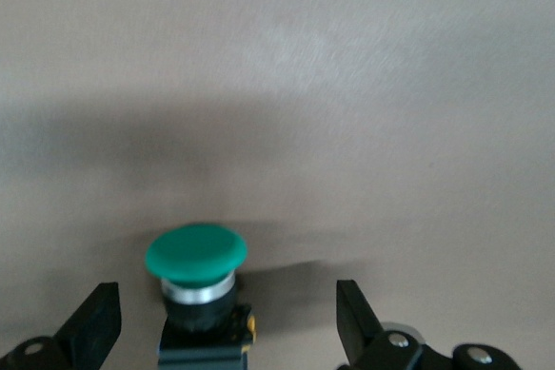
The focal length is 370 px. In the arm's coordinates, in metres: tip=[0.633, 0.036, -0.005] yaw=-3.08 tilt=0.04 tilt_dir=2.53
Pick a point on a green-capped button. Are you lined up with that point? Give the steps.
Green-capped button: at (194, 256)
Where the gripper would land: (228, 287)
Error right in the picture ≈ -0.011 m
Error up in the picture ≈ 0.025 m
Picture right, in the arm's axes = (cos(yaw), sin(yaw)) = (cos(-3.08), sin(-3.08)) = (-0.998, -0.062)
Picture up, in the arm's axes = (-sin(yaw), cos(yaw)) = (0.062, -0.998)
Move = error right · picture right + error up · picture up = -0.011 · (-0.998, -0.062) + 0.025 · (0.062, -0.998) = (0.013, -0.024) m
Goal = tip + move = (0.633, 0.036) + (0.013, -0.024) = (0.646, 0.012) m
Distance to move = √(0.013² + (-0.024)²) = 0.027 m
Lined up (within 0.02 m)? 0.027 ≥ 0.02, so no
